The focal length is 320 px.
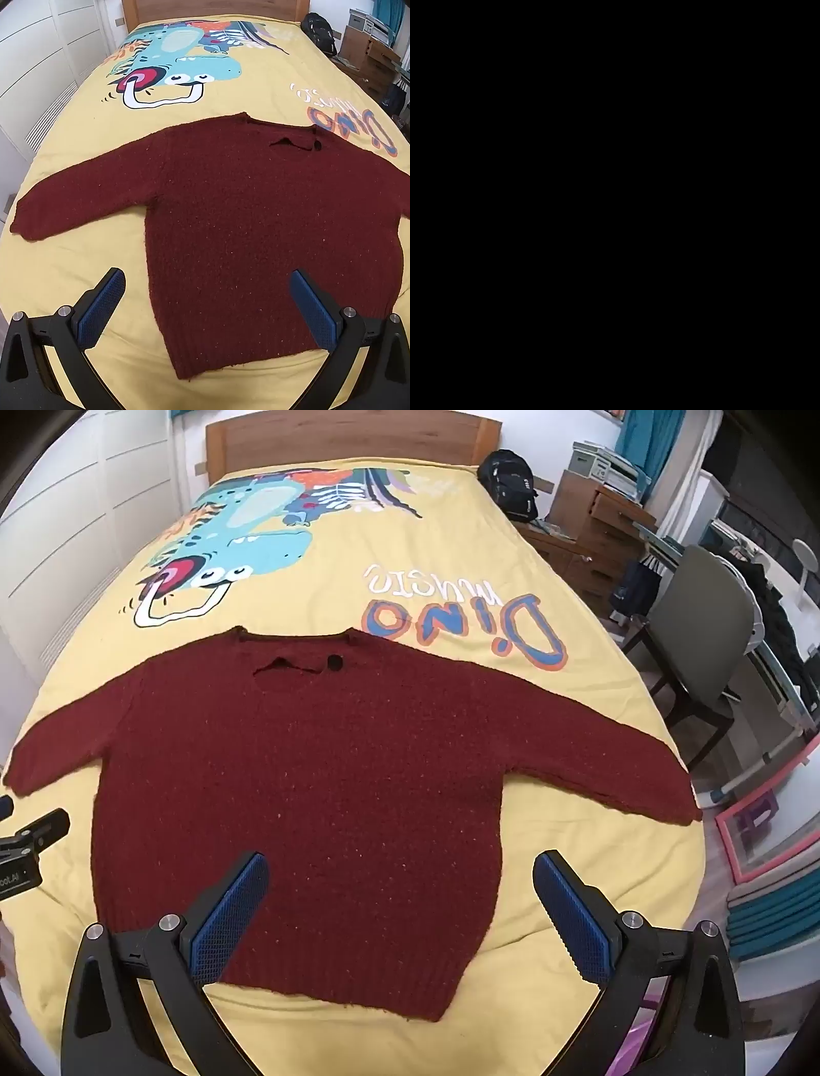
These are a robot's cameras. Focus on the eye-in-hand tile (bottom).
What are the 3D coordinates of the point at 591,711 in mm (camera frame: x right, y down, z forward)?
(282, -74, 414)

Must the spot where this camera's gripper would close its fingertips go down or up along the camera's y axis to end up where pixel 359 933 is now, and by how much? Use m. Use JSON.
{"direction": "down", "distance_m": 0.119}

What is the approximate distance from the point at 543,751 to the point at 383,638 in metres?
0.26

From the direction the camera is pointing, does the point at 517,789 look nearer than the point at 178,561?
Yes

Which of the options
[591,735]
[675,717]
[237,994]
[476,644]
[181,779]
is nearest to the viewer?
[237,994]

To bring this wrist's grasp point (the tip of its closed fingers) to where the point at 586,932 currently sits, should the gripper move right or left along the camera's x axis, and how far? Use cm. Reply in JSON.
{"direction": "right", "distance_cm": 4.9}

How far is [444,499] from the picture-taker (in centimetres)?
91.9

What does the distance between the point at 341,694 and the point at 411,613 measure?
0.21 metres

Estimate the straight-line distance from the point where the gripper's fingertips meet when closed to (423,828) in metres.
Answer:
0.18

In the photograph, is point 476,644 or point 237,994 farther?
point 476,644

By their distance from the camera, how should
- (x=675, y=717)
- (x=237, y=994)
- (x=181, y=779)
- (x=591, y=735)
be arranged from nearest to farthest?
1. (x=237, y=994)
2. (x=181, y=779)
3. (x=591, y=735)
4. (x=675, y=717)

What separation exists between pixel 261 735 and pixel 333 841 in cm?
14.6

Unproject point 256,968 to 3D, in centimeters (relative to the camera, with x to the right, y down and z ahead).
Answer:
(-13.7, 19.2, 22.3)

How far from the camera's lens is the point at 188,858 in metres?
0.26

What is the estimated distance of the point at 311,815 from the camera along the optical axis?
0.979 feet

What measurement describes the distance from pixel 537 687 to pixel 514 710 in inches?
2.65

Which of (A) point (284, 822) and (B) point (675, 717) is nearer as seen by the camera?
(A) point (284, 822)

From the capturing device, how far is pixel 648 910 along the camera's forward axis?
27.7 cm

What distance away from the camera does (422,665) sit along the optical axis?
402 millimetres

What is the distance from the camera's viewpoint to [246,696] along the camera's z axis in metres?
0.35

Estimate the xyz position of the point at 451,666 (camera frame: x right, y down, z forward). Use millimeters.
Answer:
(63, -125, 408)

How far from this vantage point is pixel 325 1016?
0.700 ft

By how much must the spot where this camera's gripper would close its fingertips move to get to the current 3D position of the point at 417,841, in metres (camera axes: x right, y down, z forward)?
(0.011, 0.041, 0.169)

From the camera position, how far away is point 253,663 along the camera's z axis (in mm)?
378

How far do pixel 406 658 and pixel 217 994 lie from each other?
45.1cm

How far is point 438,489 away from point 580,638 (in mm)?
1012

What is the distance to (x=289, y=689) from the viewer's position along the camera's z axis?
36.6cm
